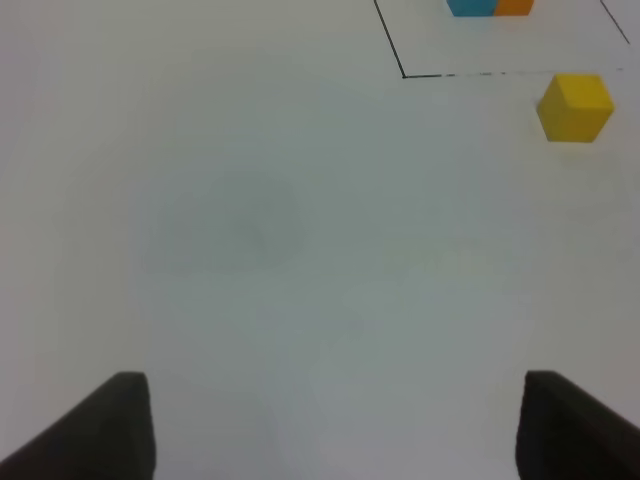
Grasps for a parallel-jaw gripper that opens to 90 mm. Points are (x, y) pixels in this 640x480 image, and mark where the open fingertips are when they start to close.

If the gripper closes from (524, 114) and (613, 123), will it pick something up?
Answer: Yes

